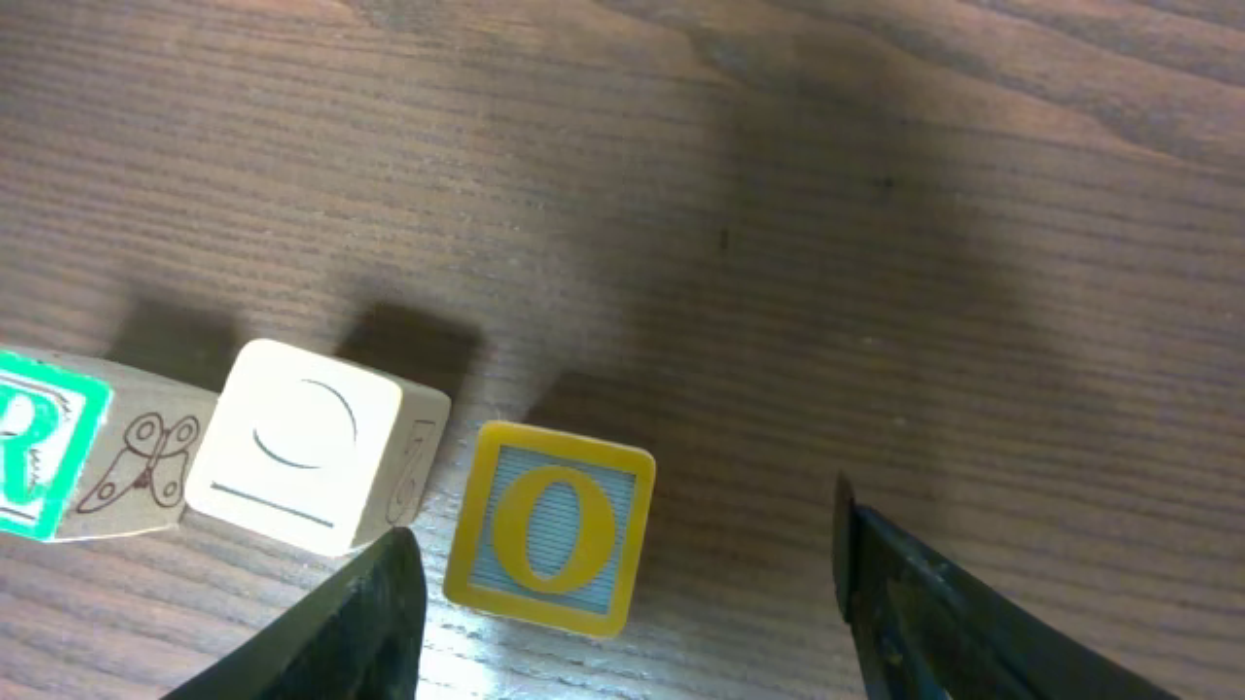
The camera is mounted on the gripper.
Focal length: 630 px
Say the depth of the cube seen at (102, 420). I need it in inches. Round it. around 4 inches
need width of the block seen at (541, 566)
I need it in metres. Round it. around 0.03 metres
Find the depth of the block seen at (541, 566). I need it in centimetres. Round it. around 10 centimetres
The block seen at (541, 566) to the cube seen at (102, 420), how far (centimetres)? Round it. around 8 centimetres
